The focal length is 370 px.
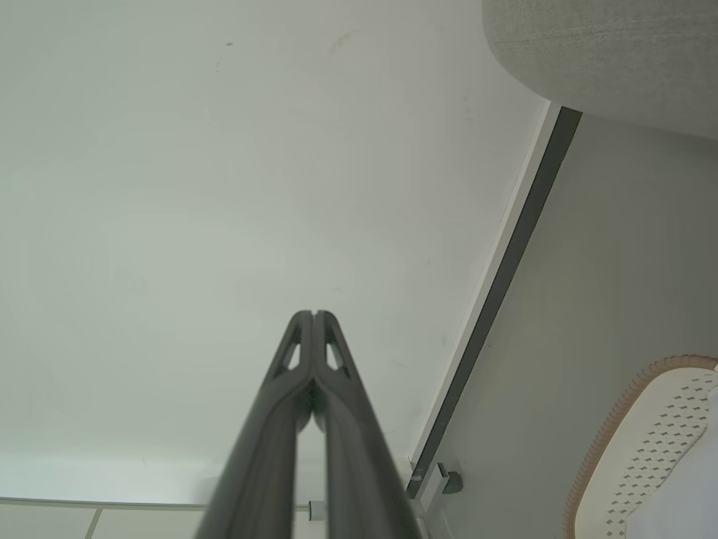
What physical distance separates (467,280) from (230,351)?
0.548 metres

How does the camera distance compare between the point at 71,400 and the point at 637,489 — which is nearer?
the point at 637,489

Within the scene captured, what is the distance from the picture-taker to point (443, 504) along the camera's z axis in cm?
99.5

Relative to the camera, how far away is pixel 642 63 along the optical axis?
23.1cm

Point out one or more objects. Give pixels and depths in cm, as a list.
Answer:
- basket [649, 419]: 40.1 cm
- seat [649, 61]: 22.5 cm

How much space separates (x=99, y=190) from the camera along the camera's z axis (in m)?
0.597

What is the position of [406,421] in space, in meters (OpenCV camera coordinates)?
(0.129, 0.422, 1.002)

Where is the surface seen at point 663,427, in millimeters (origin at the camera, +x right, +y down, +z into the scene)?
(330, 170, 406)

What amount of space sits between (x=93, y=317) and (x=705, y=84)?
916mm

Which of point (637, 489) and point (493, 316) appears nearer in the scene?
point (637, 489)

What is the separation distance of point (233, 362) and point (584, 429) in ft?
2.275

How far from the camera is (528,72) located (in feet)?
1.156

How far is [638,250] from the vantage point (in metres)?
0.557

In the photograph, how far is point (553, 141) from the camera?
686mm

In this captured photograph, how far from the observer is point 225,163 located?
24.23 inches

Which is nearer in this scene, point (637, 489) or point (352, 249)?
point (637, 489)

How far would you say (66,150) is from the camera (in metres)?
0.561

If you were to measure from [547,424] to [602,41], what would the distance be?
2.101 feet
